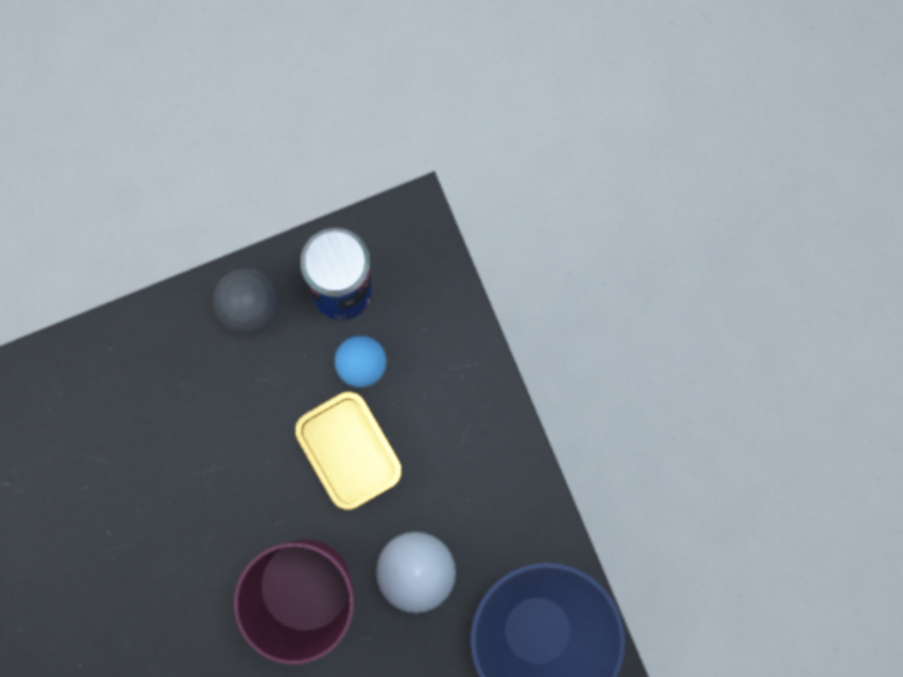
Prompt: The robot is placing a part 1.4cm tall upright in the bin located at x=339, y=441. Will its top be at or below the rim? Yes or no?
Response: yes

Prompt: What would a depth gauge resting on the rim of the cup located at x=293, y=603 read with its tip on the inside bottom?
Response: 11.7cm

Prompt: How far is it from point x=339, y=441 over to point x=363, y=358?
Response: 8.3cm

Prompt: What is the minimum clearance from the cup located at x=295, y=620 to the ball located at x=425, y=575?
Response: 2.1cm

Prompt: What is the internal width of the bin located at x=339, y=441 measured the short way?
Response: 5.6cm

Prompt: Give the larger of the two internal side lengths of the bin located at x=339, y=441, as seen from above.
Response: 8.1cm

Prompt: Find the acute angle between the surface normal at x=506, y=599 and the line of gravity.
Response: 53 degrees

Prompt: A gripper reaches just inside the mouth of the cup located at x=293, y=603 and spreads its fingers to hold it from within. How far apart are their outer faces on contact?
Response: 8.6cm

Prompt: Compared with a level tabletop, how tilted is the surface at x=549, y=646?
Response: 0 degrees

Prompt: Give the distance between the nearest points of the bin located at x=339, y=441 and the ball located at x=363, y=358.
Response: 0.7cm

